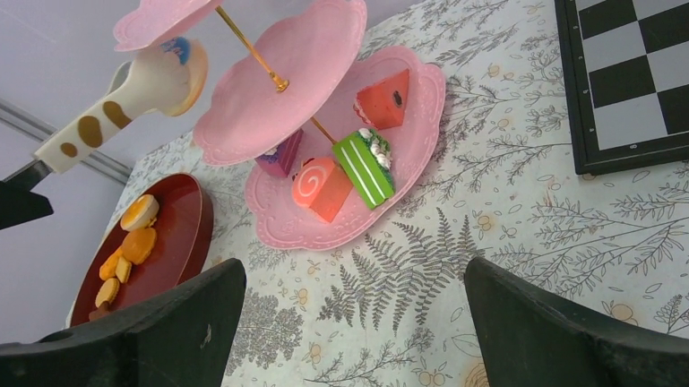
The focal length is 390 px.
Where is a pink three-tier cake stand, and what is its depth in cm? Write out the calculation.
Location: (264, 107)
Endpoints: (203, 153), (364, 32)
Span in the image = √((364 − 203)² + (153 − 32)²) = 201 px
Real span ≈ 17.7 cm
Distance from the camera = focal length × real span ÷ span in the image = 390 × 17.7 ÷ 201 = 34.3 cm
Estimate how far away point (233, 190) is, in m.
0.544
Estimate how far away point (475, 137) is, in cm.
34.3
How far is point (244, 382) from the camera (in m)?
0.365
